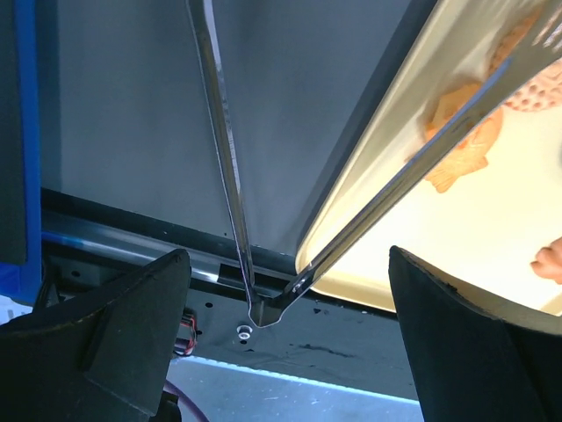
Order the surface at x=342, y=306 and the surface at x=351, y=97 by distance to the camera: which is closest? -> The surface at x=351, y=97
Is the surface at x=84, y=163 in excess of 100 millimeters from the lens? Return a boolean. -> True
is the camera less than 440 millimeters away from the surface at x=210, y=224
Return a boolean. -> True
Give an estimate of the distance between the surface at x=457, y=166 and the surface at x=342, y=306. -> 153 millimeters
